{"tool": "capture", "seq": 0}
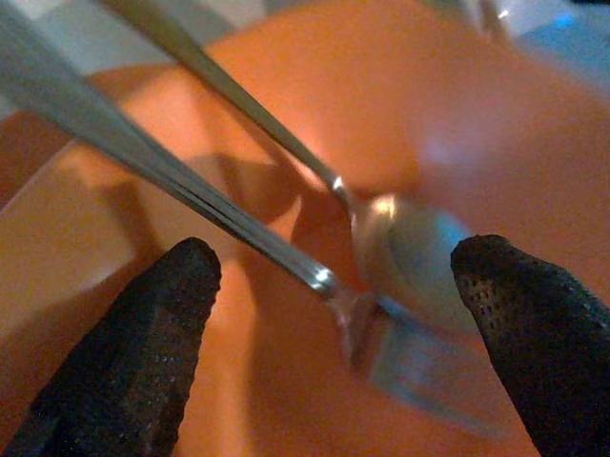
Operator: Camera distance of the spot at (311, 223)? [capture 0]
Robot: 5.5 inches
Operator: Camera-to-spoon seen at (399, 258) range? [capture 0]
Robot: 5.0 inches
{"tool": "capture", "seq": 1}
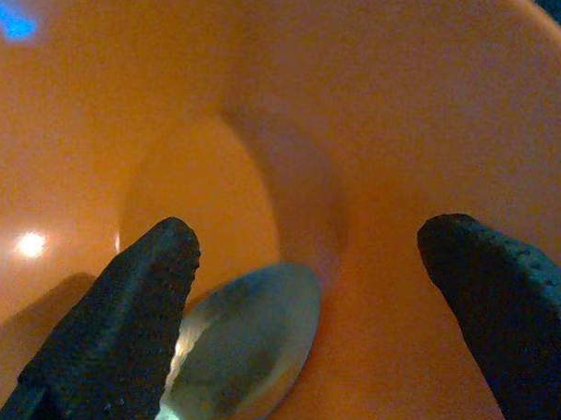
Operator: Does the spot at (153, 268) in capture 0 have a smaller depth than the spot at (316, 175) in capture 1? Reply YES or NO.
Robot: YES
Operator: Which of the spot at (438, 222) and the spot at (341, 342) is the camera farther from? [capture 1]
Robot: The spot at (341, 342)
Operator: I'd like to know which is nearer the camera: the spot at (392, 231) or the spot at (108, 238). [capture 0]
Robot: The spot at (108, 238)
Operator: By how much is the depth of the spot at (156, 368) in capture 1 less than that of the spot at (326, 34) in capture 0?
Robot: 1.7 inches
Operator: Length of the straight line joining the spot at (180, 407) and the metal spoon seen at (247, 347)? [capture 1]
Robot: 1.0 inches
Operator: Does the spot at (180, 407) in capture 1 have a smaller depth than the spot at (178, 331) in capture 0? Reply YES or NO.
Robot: NO
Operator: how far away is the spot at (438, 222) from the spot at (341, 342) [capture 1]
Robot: 2.0 inches
